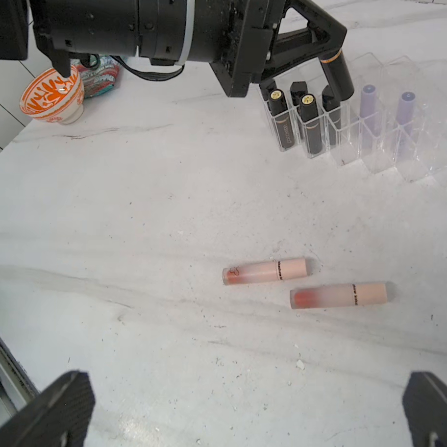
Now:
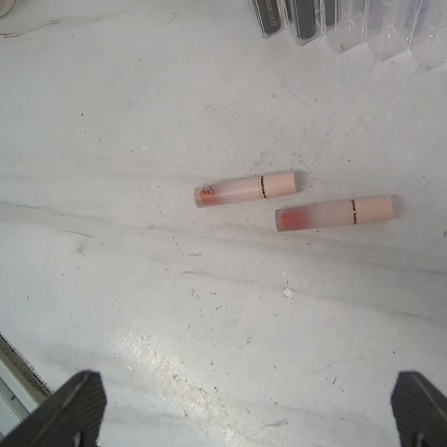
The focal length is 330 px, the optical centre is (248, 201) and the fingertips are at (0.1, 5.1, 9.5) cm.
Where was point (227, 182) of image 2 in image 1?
[249, 264]
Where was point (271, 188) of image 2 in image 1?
[286, 272]
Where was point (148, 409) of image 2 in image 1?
out of view
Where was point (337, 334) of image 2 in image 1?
[344, 403]
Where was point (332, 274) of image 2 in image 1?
[339, 348]
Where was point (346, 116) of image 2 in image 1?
[347, 216]
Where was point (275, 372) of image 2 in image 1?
[288, 439]
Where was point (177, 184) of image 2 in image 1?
[207, 264]
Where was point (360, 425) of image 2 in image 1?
out of view
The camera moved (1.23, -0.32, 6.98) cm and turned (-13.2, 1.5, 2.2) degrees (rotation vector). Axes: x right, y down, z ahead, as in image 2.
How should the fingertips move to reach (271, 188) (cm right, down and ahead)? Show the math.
Same point in image 1: (286, 272)
Lens distortion: small
Corrected for the turn = (286, 272) rotated by (13.2, -1.5, -2.2) degrees = (278, 194)
Disparity in x = 278 − 271 = 7 px, too small to triangulate
Depth by eye ≈ 29.1 cm
Right of the camera ≈ 2.1 cm
Down from the camera ≈ -1.0 cm
From the fingertips = (right, down, depth) − fingertips = (2.1, -1.0, 29.1) − (0.1, 5.1, 9.5) = (2.0, -6.1, 19.6) cm
Between the fingers? no
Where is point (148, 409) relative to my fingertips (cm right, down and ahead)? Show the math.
Same point in image 1: out of view, so can't triangulate
Depth by eye ≈ 27.7 cm
Right of the camera ≈ -8.4 cm
Down from the camera ≈ 16.3 cm
From the fingertips = (right, down, depth) − fingertips = (-8.4, 16.3, 27.7) − (0.1, 5.1, 9.5) = (-8.5, 11.2, 18.2) cm
Between the fingers? no
